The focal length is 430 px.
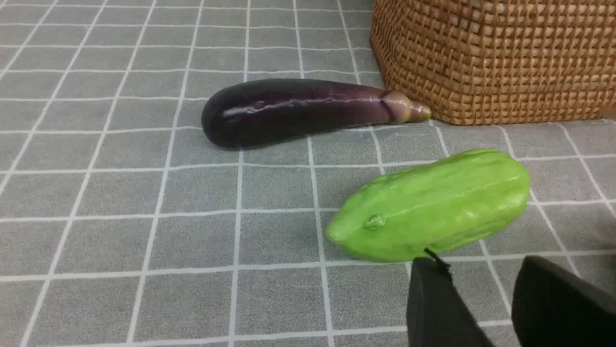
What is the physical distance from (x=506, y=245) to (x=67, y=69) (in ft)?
1.171

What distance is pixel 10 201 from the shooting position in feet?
0.857

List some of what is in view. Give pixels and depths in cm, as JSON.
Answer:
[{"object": "gourd", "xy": [428, 207], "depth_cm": 22.0}, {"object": "basket", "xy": [496, 58], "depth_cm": 30.1}, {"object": "tabletop", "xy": [144, 193], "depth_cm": 27.1}]

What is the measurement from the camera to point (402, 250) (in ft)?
0.719

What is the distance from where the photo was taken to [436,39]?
311 mm

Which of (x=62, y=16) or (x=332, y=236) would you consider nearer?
(x=332, y=236)

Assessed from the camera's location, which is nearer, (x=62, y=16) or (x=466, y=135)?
(x=466, y=135)

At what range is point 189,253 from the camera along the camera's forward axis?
0.242 m

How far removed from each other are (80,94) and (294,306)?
0.800 ft

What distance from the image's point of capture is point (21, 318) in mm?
210

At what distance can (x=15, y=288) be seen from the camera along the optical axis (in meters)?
0.222

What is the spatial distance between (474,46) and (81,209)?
27.3 cm

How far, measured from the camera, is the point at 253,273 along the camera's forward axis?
235 millimetres

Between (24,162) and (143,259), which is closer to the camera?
(143,259)

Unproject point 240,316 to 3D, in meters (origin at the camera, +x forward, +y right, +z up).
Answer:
(0.218, -0.035, -0.069)

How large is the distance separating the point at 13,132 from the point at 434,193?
285 mm

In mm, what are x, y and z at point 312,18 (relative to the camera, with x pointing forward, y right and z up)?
(452, 1, 167)

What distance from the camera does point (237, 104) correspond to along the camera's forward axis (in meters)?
0.279
